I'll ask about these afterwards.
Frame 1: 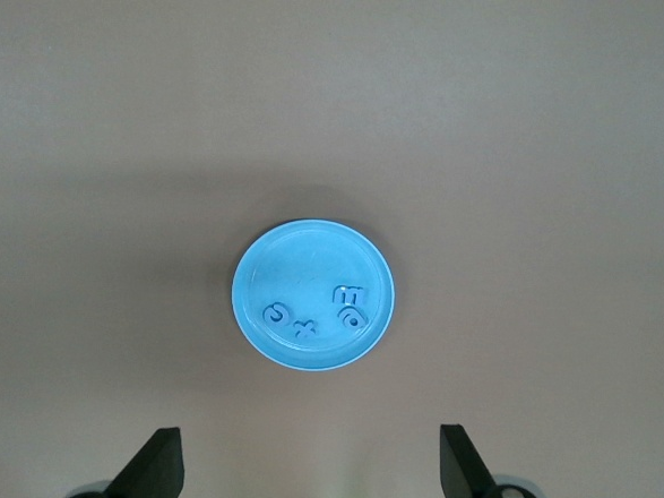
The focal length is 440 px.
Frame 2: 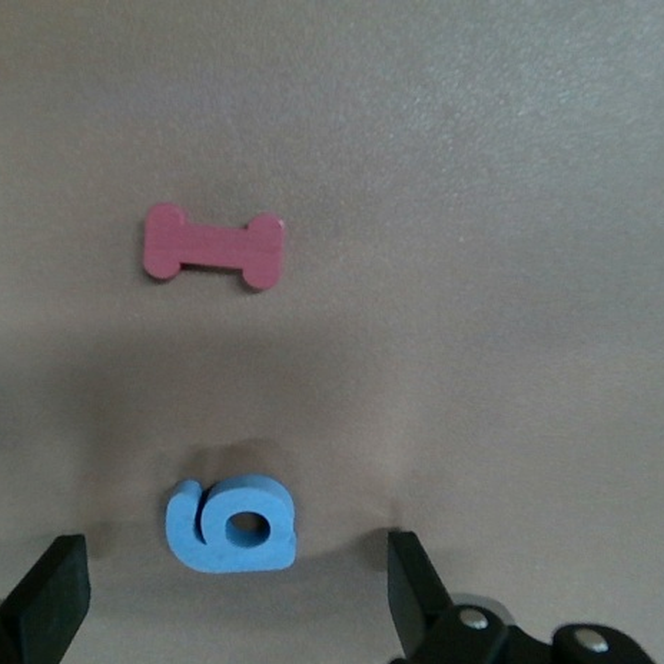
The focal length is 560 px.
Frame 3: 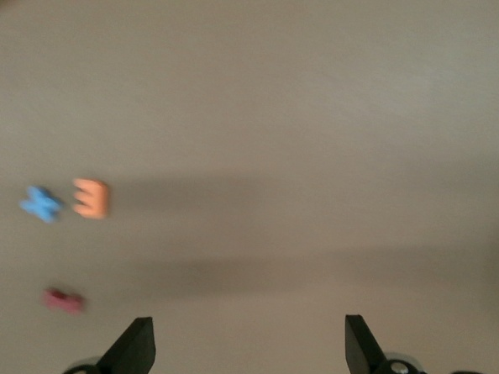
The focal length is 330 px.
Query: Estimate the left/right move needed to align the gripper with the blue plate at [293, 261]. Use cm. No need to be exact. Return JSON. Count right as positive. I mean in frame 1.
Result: {"right_cm": -4}
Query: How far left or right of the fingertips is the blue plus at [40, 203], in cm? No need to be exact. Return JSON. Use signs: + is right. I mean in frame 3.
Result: {"right_cm": -19}
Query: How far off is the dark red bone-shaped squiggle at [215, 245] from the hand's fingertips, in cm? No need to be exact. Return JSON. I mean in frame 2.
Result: {"estimate_cm": 9}
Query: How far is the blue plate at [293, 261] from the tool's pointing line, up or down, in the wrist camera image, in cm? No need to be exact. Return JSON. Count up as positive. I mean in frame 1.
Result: {"up_cm": 3}
